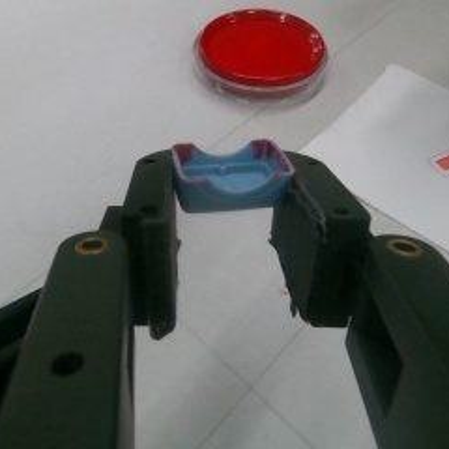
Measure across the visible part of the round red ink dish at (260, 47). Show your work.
Physical span: about 7.5 cm
Edge pixels: (197, 55), (326, 55)
Span in pixels = 326 - 197 = 129 px
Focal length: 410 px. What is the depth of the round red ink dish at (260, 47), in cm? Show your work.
Distance = focal length * physical span / span in pixels = 410 * 7.5 / 129 = 23.8 cm
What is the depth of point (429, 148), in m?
0.211
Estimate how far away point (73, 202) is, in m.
0.192
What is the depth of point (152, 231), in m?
0.075
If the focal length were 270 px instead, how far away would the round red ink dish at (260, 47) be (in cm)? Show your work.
Distance = focal length * physical span / span in pixels = 270 * 7.5 / 129 = 15.7 cm
